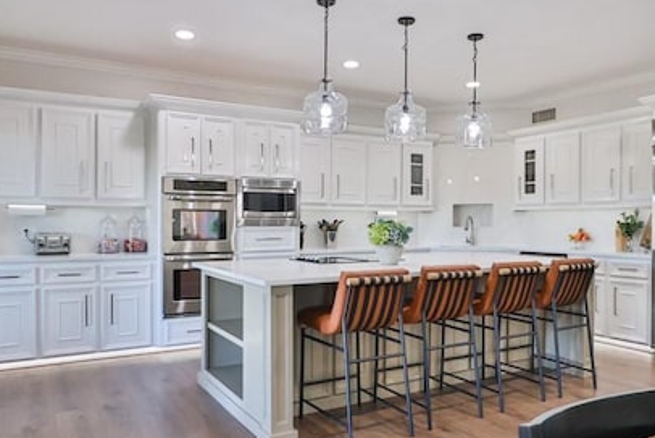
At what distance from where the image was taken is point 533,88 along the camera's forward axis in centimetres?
630

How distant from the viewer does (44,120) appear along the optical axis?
5.04 metres

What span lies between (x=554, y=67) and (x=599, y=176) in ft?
4.15

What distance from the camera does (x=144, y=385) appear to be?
4.19 metres

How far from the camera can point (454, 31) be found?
451 cm

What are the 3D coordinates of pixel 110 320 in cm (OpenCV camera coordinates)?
(-193, 91, 512)

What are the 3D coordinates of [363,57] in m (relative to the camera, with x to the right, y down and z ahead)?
(0.33, -1.45, 5.27)

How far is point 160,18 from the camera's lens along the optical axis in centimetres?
430

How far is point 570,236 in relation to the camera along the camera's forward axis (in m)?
6.36

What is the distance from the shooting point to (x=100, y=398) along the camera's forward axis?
389 centimetres

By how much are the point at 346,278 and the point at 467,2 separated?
2161 mm

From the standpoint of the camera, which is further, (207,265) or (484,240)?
(484,240)

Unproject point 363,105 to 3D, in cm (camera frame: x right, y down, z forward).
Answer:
(44, -134, 695)

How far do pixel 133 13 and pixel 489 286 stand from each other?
3124 mm

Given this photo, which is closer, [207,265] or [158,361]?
[207,265]

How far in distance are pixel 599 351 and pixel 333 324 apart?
333 cm

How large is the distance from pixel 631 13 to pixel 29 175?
4.89 m

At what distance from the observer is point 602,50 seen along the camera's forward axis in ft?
16.4

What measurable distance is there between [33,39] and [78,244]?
1805 millimetres

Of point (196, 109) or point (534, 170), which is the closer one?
point (196, 109)

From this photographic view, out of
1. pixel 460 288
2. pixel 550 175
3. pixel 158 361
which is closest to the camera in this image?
pixel 460 288

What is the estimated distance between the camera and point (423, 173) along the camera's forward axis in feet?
23.3

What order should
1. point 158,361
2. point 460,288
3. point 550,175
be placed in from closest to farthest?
point 460,288 < point 158,361 < point 550,175
